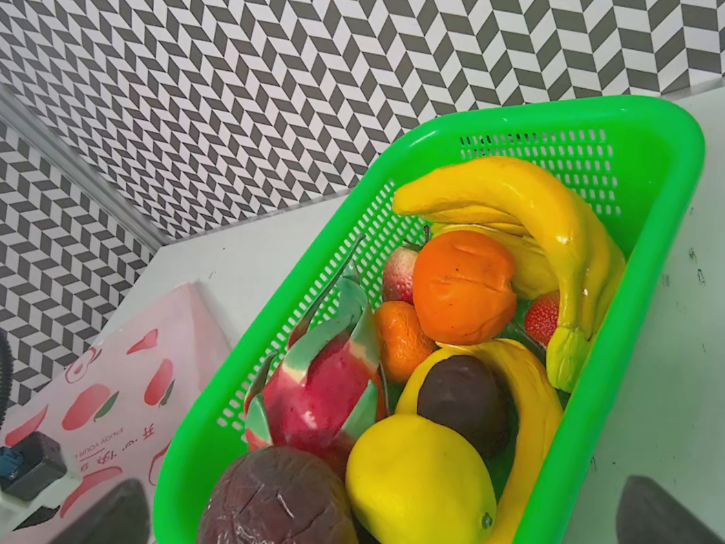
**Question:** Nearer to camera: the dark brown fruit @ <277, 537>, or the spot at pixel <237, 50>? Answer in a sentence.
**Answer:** Between the dark brown fruit @ <277, 537> and the spot at pixel <237, 50>, the one closer to the camera is the dark brown fruit @ <277, 537>.

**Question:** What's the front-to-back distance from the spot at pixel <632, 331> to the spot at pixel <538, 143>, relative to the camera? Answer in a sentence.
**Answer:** With the spot at pixel <632, 331> set to zero depth, the spot at pixel <538, 143> sits at 5.4 in.

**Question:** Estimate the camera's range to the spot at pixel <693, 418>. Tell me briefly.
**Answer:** The depth of the spot at pixel <693, 418> is 10.3 in.

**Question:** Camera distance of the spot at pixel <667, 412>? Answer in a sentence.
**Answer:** The camera is separated from the spot at pixel <667, 412> by 10.7 in.

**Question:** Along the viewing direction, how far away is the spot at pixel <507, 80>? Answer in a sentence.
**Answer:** Measured from the camera, the spot at pixel <507, 80> is 18.5 in away.

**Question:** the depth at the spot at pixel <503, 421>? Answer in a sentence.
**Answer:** The z-distance from the camera to the spot at pixel <503, 421> is 11.2 in.

